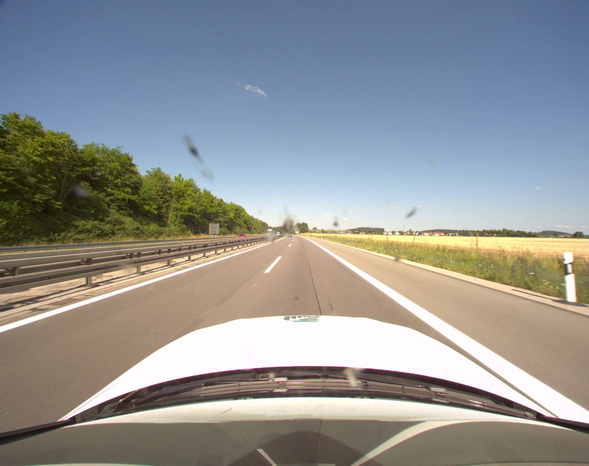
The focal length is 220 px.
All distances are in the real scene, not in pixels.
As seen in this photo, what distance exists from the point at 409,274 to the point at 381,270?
1100 millimetres

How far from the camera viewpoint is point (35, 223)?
21.0 metres

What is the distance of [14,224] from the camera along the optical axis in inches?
740

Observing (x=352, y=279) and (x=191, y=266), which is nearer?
(x=352, y=279)

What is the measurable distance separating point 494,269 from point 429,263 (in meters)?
3.12

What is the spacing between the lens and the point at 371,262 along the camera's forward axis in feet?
35.6

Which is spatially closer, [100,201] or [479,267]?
[479,267]

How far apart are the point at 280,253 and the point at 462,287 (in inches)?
487

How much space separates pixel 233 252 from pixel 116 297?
12.7m

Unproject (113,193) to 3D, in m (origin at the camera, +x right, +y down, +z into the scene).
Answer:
(-28.63, -5.87, 34.15)

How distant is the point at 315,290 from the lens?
231 inches

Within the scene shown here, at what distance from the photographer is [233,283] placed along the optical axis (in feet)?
22.4

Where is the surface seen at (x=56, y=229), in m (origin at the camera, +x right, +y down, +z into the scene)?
(-24.83, -0.22, 22.61)

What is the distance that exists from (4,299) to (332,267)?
9506 millimetres

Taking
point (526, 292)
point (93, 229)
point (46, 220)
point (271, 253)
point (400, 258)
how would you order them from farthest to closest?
point (93, 229) → point (46, 220) → point (271, 253) → point (400, 258) → point (526, 292)

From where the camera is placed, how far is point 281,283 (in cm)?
655

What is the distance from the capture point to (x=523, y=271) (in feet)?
21.6

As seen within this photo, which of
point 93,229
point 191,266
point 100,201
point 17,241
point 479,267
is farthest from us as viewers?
point 100,201

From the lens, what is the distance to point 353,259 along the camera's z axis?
1216 cm

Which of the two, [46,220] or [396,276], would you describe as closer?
[396,276]

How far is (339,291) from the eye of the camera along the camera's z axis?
5618 millimetres

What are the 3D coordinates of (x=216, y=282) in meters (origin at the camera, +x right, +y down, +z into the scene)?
(-2.58, 1.59, 6.95)

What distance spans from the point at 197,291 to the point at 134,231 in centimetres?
3309
